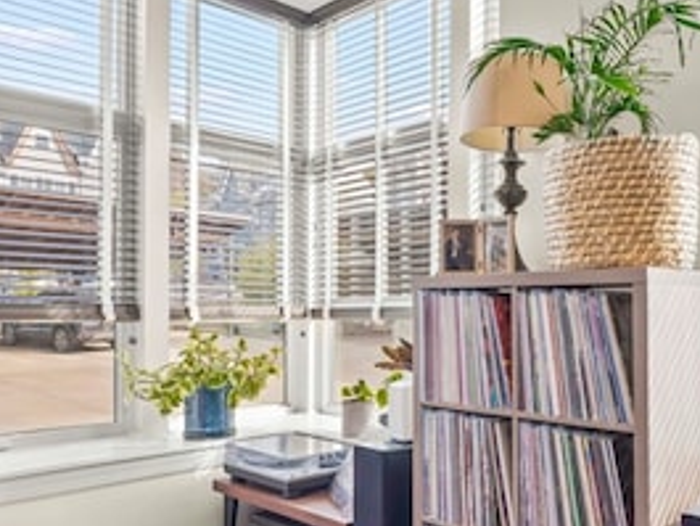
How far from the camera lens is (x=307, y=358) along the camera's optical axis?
3.50 m

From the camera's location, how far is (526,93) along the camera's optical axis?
5.94 feet

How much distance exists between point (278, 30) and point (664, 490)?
2773 millimetres

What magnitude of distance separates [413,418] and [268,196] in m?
1.71

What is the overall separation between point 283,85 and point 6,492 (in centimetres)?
210

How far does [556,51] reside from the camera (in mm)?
1723

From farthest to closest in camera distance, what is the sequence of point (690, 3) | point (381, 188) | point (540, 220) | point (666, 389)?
point (381, 188), point (540, 220), point (690, 3), point (666, 389)

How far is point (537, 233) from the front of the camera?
2253 millimetres

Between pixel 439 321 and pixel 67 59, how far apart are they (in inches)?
72.0

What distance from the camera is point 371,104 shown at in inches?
128

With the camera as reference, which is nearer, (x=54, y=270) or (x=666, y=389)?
(x=666, y=389)

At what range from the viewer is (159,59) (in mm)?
3086

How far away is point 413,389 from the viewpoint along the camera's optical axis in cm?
202

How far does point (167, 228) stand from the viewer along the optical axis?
3046mm

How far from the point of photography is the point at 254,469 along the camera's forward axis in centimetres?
256

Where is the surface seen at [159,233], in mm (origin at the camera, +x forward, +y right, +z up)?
(3013, -733, 99)

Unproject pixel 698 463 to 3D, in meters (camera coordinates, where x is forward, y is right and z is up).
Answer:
(1.62, 0.82, -0.47)

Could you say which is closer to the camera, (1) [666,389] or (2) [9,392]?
(1) [666,389]

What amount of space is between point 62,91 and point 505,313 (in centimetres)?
193

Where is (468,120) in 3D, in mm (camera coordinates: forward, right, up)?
(1879, 309, 352)

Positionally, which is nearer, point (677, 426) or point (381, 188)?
point (677, 426)

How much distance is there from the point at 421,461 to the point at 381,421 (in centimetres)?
91

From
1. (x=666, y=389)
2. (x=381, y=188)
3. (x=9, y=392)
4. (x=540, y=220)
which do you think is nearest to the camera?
(x=666, y=389)
